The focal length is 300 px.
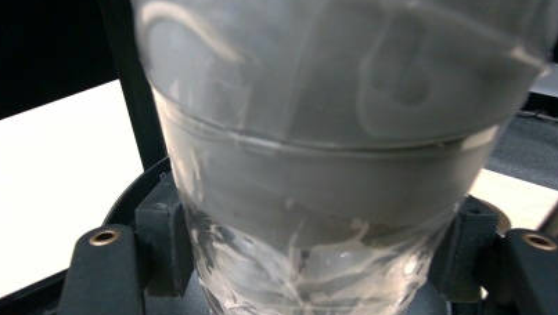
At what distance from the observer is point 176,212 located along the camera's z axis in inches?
2.89

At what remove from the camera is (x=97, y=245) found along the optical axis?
0.205 ft

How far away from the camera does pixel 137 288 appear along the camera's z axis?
5.3cm

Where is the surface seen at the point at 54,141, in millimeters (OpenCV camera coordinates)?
(-266, -19, 349)

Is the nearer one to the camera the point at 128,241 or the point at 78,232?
the point at 128,241

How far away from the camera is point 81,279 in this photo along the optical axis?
54 millimetres

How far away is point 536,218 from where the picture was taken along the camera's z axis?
27.9cm

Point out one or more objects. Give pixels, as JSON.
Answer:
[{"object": "cup", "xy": [324, 165]}]

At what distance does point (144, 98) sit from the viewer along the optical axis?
220 mm

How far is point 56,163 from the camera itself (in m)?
0.32

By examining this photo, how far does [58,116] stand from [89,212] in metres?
0.21

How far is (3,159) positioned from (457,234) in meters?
0.42

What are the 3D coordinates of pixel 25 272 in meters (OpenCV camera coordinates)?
(-0.186, 0.085, 0.215)

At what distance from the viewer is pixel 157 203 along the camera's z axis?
74 mm

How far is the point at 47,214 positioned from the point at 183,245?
0.26 meters

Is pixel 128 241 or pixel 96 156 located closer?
pixel 128 241

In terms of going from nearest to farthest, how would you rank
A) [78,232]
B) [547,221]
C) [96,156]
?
[78,232], [547,221], [96,156]

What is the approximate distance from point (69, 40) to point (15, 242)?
398mm
